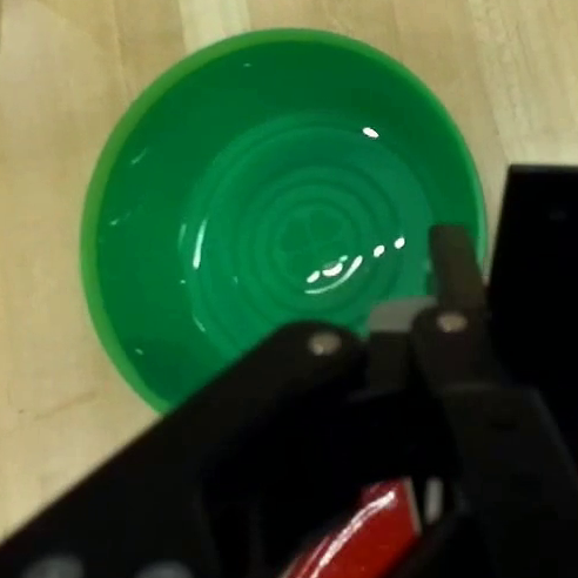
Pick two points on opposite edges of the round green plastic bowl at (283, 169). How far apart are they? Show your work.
Real size ≈ 12.0 cm
Edges: (82, 271), (452, 121)
Apparent size = √((452 - 82)² + (271 - 121)²) = 399 px
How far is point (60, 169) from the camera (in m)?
0.334
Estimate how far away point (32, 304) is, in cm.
32.6
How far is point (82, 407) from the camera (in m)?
0.314
